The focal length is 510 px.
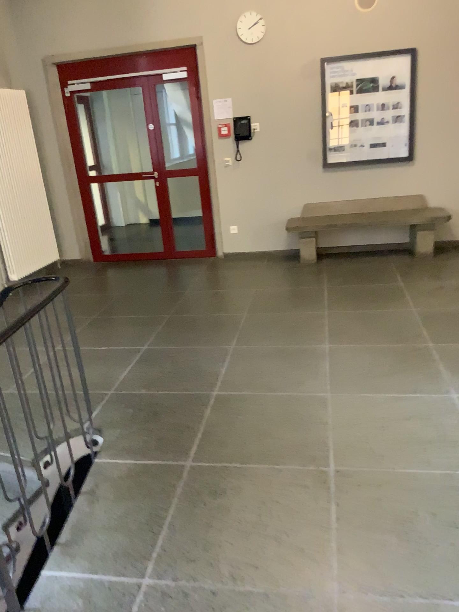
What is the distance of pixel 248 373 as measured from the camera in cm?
331

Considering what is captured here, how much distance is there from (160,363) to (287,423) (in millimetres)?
1170

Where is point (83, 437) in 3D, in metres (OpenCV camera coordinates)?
(-0.67, 0.64, 2.35)

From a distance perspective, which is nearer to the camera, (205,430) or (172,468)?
(172,468)

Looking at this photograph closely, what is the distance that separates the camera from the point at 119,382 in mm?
3340

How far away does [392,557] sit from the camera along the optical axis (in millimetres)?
1857

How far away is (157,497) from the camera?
7.49 feet

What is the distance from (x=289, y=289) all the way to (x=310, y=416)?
2.13 metres

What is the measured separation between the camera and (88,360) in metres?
3.69

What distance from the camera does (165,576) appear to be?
1.87 metres

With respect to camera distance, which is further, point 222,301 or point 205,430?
point 222,301

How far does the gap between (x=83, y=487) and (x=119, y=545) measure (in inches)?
17.2

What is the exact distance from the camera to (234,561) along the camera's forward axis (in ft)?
6.26

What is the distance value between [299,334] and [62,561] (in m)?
2.29

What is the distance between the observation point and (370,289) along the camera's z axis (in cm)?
453

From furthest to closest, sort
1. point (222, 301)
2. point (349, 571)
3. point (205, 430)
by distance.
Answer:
point (222, 301)
point (205, 430)
point (349, 571)

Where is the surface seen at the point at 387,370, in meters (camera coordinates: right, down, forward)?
(0.99, 0.45, 3.17)

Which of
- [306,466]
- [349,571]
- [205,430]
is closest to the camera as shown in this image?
[349,571]

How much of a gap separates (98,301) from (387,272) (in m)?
2.83

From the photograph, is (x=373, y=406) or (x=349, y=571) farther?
(x=373, y=406)

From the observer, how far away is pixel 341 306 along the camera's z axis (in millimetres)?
4238

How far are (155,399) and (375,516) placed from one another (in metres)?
1.51

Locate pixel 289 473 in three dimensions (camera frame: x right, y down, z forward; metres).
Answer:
(0.28, 0.80, 2.34)
